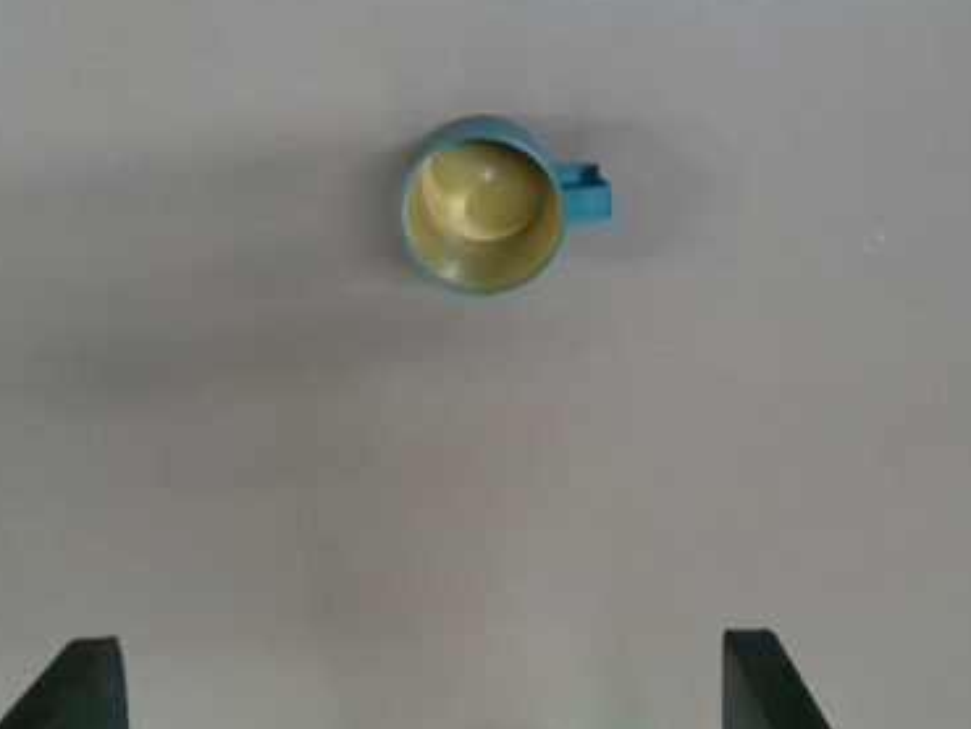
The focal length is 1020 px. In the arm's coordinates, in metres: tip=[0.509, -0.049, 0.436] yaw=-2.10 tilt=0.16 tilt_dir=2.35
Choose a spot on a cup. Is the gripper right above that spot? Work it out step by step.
Cup: at (489, 205)
Going straight down, the gripper lands at: (495, 183)
Gap right in the image: about -0.004 m
Gap up in the image: about -0.014 m
Image right, in the arm's axes = (cos(yaw), sin(yaw)) = (cos(-2.10), sin(-2.10)) = (-0.505, -0.863)
Image up, in the arm's axes = (-sin(yaw), cos(yaw)) = (0.863, -0.505)
Move = gap right * image right + gap up * image up = -0.004 * (-0.505, -0.863) + (-0.014) * (0.863, -0.505) = (-0.010, 0.011) m
New position = tip + move = (0.509, -0.049) + (-0.010, 0.011) = (0.499, -0.038) m
Distance to move = sqrt((-0.010)^2 + 0.011^2) = 0.015 m
Lined up (within 0.02 m)? 0.015 < 0.02, so yes
